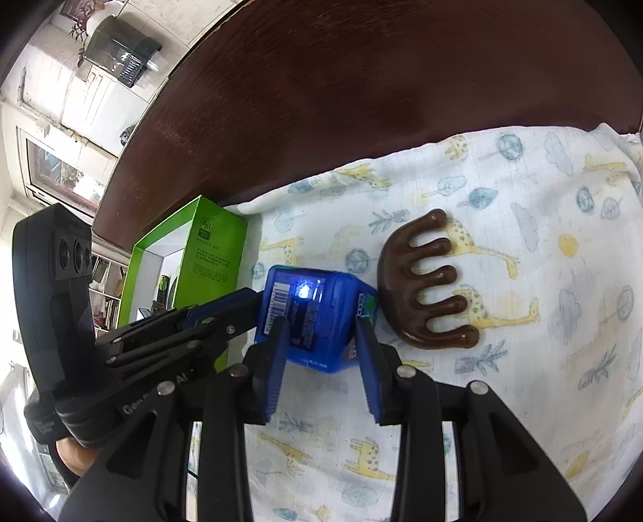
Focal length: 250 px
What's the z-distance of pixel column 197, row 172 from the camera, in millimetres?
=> roughly 207 mm
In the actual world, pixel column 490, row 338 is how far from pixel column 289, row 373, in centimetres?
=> roughly 14.7 cm
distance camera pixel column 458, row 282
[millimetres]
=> roughly 137 mm
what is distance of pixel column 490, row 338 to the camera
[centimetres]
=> roughly 11.5 cm
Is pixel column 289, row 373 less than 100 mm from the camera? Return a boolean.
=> false
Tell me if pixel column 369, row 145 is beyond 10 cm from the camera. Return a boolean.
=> true
